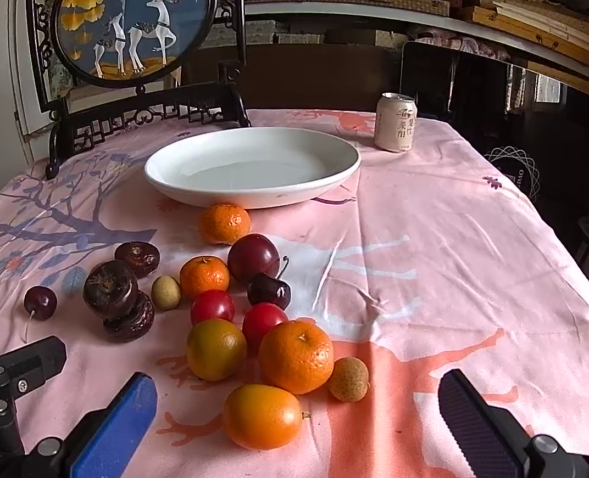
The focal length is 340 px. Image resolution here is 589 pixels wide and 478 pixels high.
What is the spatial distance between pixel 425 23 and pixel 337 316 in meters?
1.272

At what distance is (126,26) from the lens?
46.4 centimetres

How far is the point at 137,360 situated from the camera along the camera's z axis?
0.649 ft

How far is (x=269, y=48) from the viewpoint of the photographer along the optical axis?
3.749 feet

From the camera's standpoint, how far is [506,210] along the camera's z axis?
0.357 m

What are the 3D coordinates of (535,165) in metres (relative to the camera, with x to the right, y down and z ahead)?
(0.958, -0.326, 1.083)

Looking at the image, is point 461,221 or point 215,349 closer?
point 215,349

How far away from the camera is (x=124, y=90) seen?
121.0 centimetres

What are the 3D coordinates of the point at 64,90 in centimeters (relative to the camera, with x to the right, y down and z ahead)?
(-112.5, -77.4, 127.1)

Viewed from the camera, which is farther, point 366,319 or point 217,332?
point 366,319

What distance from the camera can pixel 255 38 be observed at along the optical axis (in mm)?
1175

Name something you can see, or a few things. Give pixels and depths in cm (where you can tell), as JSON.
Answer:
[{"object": "worktop", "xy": [442, 260], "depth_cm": 28.5}, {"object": "large dimpled tangerine", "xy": [296, 364], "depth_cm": 16.0}, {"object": "yellow-green citrus", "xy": [216, 349], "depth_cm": 17.6}, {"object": "wide white oval ceramic plate", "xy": [172, 176]}, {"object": "small tan rough-skinned fruit", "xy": [348, 379], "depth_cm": 16.9}, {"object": "glossy red tomato-like fruits", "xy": [211, 306], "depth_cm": 21.1}]

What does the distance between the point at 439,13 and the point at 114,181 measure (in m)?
1.230

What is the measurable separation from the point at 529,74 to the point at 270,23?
101.4 centimetres

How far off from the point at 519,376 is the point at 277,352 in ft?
0.544

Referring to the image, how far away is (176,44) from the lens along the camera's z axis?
1.712ft

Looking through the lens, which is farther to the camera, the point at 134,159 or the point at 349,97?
the point at 349,97

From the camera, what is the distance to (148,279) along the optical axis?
0.265 m
